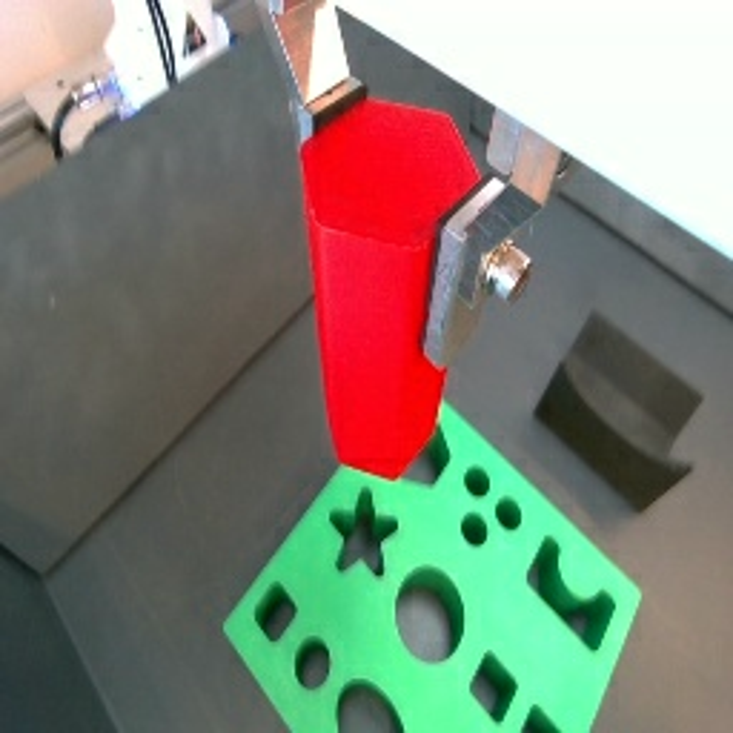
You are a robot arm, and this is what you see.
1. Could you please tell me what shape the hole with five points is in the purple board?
It's a star, but the board is green.
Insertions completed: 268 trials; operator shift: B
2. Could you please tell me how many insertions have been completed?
268 trials.
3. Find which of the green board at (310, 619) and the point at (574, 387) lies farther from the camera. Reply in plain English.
The point at (574, 387) is the farther one.
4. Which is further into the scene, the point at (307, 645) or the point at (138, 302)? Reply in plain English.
Probably the point at (138, 302).
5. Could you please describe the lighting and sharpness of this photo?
The scene is brightly lit, with an overexposed white area at the top right and a slightly soft, grainy look.
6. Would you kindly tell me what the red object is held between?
The gripper's two metal fingers.
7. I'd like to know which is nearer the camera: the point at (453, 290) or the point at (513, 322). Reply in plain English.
The point at (453, 290) is closest.
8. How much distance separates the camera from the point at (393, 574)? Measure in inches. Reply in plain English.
About 14.0 inches from the camera.
